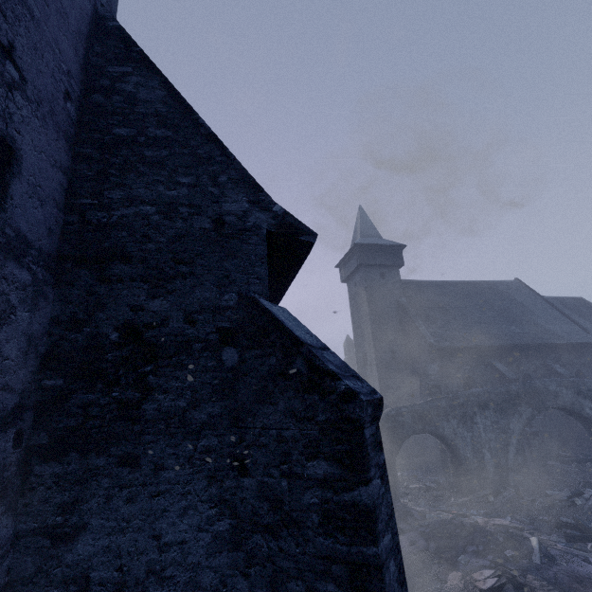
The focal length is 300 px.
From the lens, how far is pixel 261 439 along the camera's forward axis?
10.3ft

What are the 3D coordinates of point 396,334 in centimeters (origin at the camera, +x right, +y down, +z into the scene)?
(711, 275, 2149)

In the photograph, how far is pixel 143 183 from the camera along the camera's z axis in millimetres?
4005

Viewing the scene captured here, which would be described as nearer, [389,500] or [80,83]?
[389,500]

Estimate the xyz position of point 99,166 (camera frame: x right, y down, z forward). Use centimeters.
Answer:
(-257, -170, 397)

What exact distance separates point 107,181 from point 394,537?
16.8 ft

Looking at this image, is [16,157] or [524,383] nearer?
[16,157]

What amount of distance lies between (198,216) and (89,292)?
5.15 ft

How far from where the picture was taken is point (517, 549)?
8.47m

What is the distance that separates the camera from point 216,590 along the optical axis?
285cm

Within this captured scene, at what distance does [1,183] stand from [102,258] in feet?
3.73

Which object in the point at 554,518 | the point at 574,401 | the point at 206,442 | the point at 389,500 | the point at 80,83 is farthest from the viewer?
the point at 574,401

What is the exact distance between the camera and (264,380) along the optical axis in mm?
3242

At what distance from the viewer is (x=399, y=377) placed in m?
20.5

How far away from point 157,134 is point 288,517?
4.97m

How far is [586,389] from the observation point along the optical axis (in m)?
15.0

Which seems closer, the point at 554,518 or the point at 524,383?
the point at 554,518

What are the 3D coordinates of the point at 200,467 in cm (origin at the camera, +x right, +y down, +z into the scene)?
(-99, 178, 313)

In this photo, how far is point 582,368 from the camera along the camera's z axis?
2071 cm

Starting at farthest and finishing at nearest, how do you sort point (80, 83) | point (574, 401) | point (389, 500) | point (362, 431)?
point (574, 401)
point (80, 83)
point (389, 500)
point (362, 431)

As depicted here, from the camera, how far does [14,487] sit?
2.71 meters

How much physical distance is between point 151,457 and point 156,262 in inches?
85.1

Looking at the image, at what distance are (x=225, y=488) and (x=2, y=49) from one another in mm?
4599
